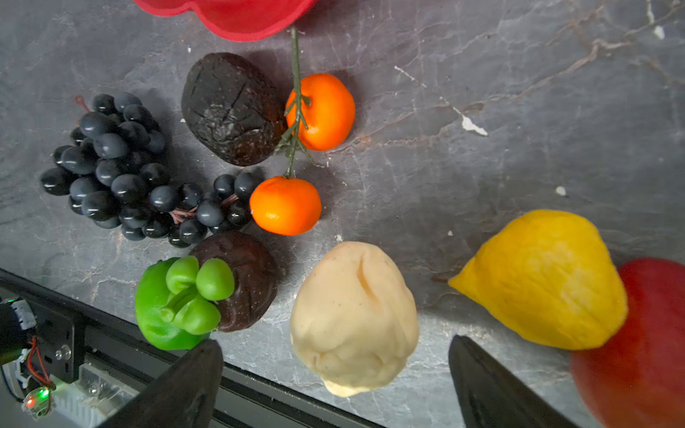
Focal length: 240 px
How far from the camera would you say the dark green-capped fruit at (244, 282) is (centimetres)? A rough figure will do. Its depth is about 14 centimetres.
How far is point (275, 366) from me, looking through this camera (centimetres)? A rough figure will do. The camera is 19 centimetres from point (275, 366).
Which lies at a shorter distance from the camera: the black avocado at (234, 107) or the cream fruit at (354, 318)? I'd say the cream fruit.
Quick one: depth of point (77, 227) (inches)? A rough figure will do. The depth is 10 inches.
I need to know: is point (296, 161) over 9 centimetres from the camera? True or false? True
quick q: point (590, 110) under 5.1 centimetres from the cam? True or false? False
